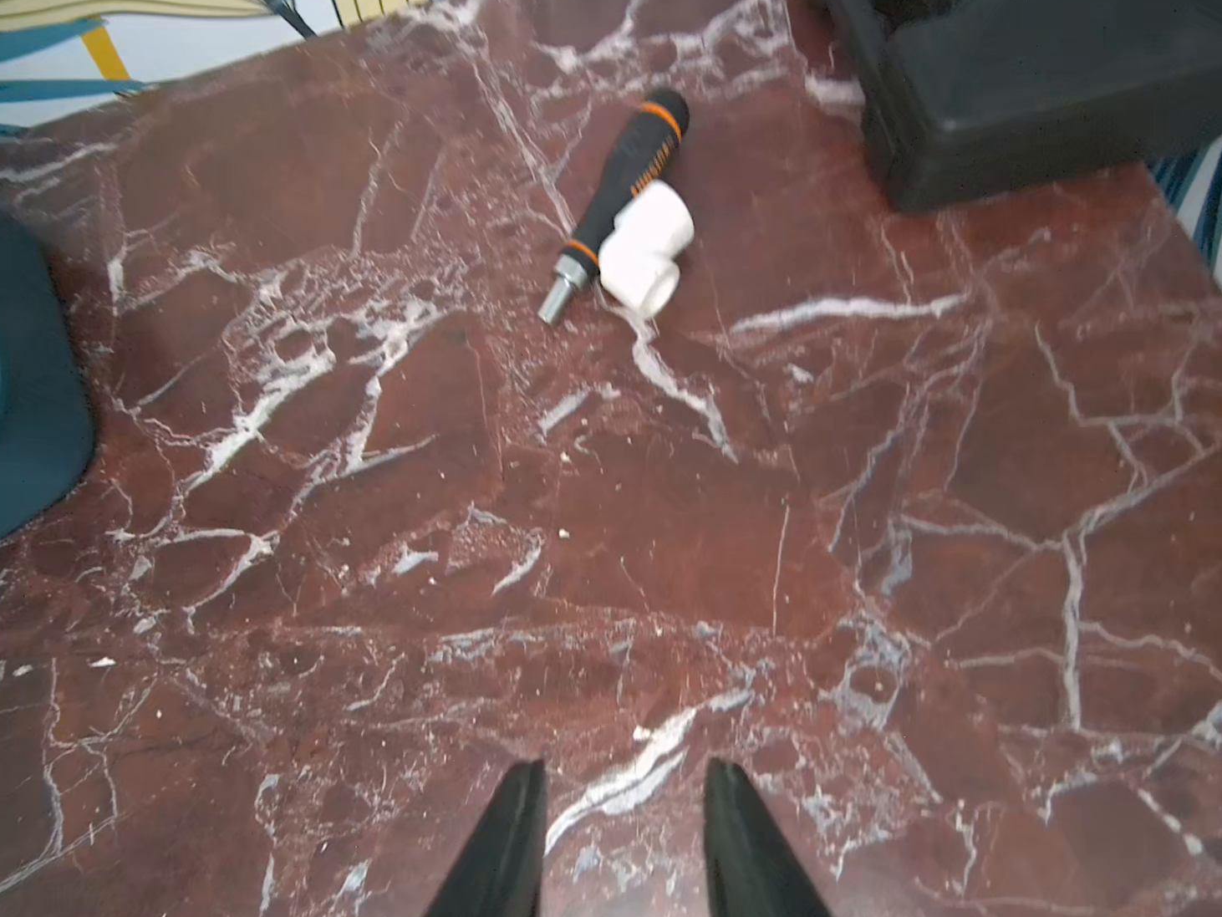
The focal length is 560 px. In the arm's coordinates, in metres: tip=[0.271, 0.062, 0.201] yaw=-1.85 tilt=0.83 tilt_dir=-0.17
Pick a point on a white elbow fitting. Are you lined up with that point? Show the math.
White elbow fitting: pixel (646, 249)
Spot straight below the gripper: (669, 730)
Offset right in the picture ≈ -0.005 m
Offset up in the picture ≈ 0.229 m
Picture right, in the arm's axes = (cos(yaw), sin(yaw)) = (cos(-1.85), sin(-1.85)) = (-0.276, -0.961)
Picture up, in the arm's axes = (-sin(yaw), cos(yaw)) = (0.961, -0.276)
Move = offset right * picture right + offset up * picture up = -0.005 * (-0.276, -0.961) + 0.229 * (0.961, -0.276) = (0.221, -0.058) m
Goal = tip + move = (0.271, 0.062) + (0.221, -0.058) = (0.492, 0.004) m
Distance to move = sqrt(0.221^2 + (-0.058)^2) = 0.228 m
Lined up (within 0.02 m)? 0.228 >= 0.02, so no
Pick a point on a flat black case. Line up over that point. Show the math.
Flat black case: pixel (1065, 73)
Spot straight below the gripper: (669, 730)
Offset right in the picture ≈ 0.202 m
Offset up in the picture ≈ 0.279 m
Picture right, in the arm's axes = (cos(yaw), sin(yaw)) = (cos(-1.85), sin(-1.85)) = (-0.276, -0.961)
Picture up, in the arm's axes = (-sin(yaw), cos(yaw)) = (0.961, -0.276)
Move = offset right * picture right + offset up * picture up = 0.202 * (-0.276, -0.961) + 0.279 * (0.961, -0.276) = (0.212, -0.271) m
Goal = tip + move = (0.271, 0.062) + (0.212, -0.271) = (0.483, -0.209) m
Distance to move = sqrt(0.212^2 + (-0.271)^2) = 0.344 m
Lined up before moving (within 0.02 m)? 0.344 >= 0.02, so no
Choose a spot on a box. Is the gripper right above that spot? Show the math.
Box: pixel (33, 367)
Spot straight below the gripper: (669, 730)
Offset right in the picture ≈ -0.356 m
Offset up in the picture ≈ 0.176 m
Picture right, in the arm's axes = (cos(yaw), sin(yaw)) = (cos(-1.85), sin(-1.85)) = (-0.276, -0.961)
Picture up, in the arm's axes = (-sin(yaw), cos(yaw)) = (0.961, -0.276)
Move = offset right * picture right + offset up * picture up = -0.356 * (-0.276, -0.961) + 0.176 * (0.961, -0.276) = (0.267, 0.294) m
Goal = tip + move = (0.271, 0.062) + (0.267, 0.294) = (0.538, 0.356) m
Distance to move = sqrt(0.267^2 + 0.294^2) = 0.397 m
Lined up (within 0.02 m)? 0.397 >= 0.02, so no
